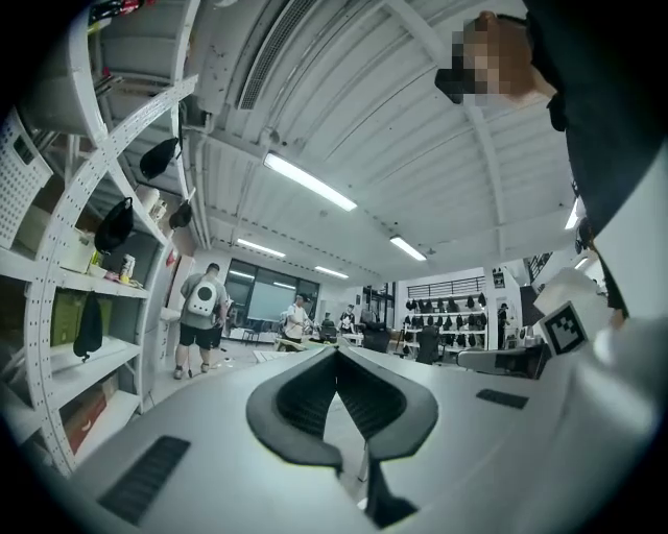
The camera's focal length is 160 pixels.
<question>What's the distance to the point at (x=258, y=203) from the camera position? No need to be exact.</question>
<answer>265 centimetres</answer>
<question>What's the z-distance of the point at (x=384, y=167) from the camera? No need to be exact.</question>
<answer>173 centimetres</answer>
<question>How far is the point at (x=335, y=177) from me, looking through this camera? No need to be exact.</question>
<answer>199 centimetres</answer>
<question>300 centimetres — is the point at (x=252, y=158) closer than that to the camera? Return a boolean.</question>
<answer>True</answer>
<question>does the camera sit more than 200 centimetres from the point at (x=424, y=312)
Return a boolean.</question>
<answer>True</answer>
